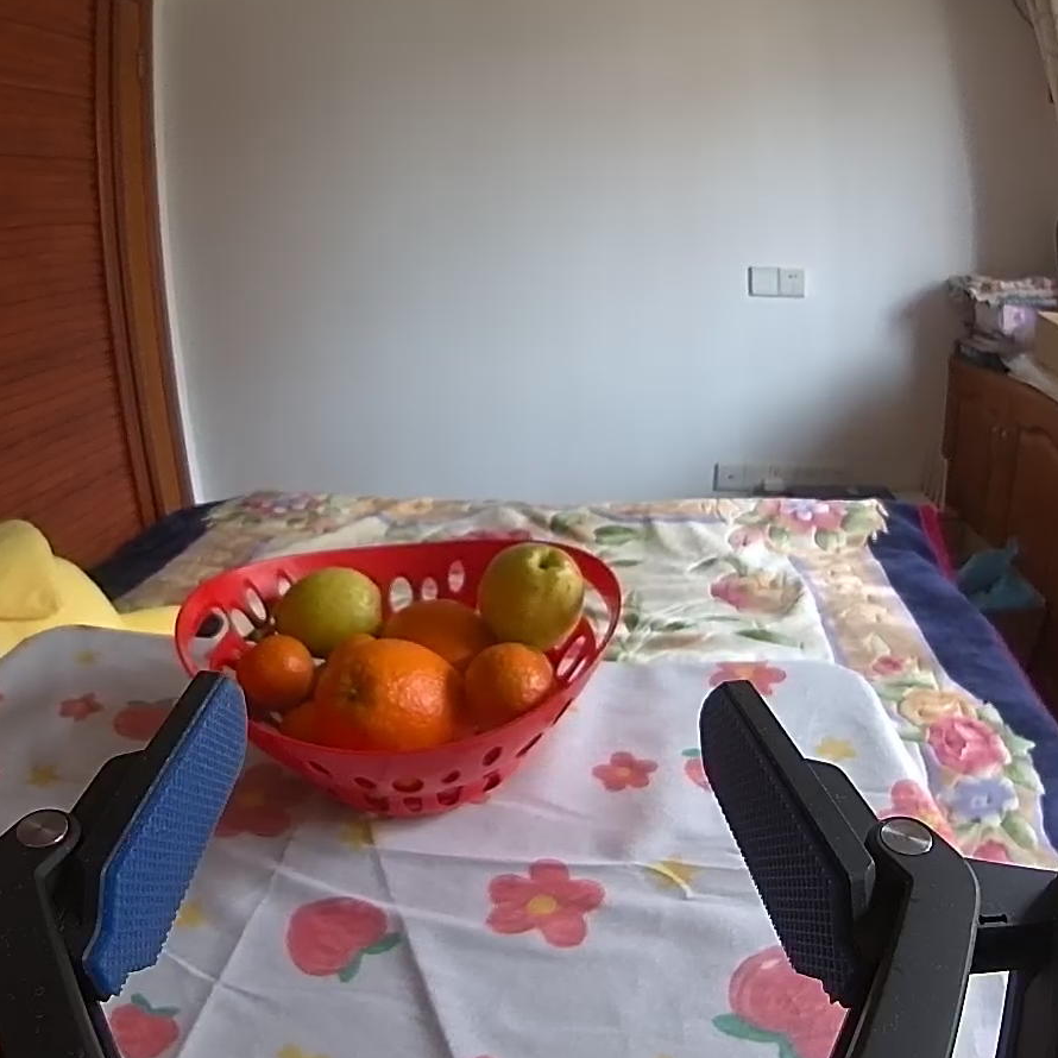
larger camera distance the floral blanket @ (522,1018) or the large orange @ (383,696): large orange
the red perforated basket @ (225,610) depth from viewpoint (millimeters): 425
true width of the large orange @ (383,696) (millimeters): 68
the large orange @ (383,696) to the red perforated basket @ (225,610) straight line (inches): 6
